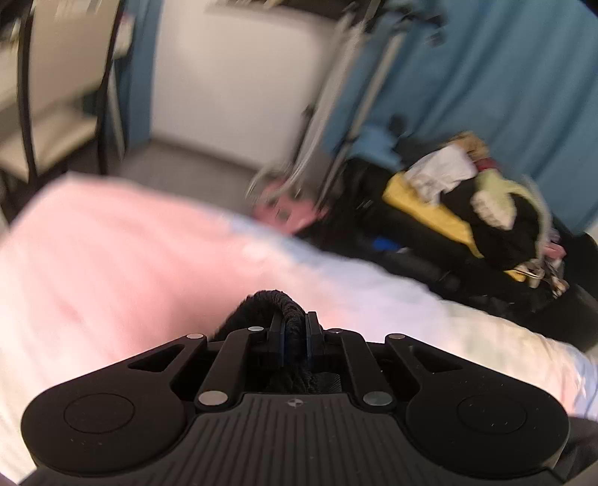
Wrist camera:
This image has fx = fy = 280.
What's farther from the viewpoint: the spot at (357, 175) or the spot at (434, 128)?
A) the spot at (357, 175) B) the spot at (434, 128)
B
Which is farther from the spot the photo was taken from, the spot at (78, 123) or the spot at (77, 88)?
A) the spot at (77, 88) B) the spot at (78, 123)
B
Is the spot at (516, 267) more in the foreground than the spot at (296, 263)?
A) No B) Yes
A
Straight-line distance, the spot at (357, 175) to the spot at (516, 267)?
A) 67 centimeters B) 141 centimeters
A
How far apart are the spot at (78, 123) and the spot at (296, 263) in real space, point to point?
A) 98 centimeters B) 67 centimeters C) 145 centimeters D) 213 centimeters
A
